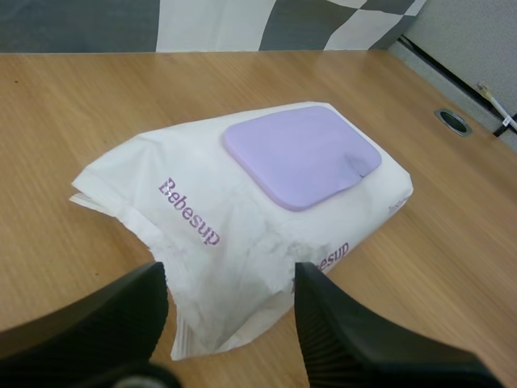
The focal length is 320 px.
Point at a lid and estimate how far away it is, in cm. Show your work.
Position in the image: (304, 153)
Endpoints: (268, 114), (340, 192)
Span in pixels = √((340 - 268)² + (192 - 114)²) = 106 px
Actual span ≈ 6.5 cm
Distance from the camera = focal length × actual span / span in pixels = 320 × 6.5 / 106 = 19.6 cm
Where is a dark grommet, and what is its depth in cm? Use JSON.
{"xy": [453, 121], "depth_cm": 53.0}
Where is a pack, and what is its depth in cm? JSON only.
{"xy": [203, 225], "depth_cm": 14.8}
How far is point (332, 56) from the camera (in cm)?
50.2
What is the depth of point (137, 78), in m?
0.284
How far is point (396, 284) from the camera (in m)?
0.253
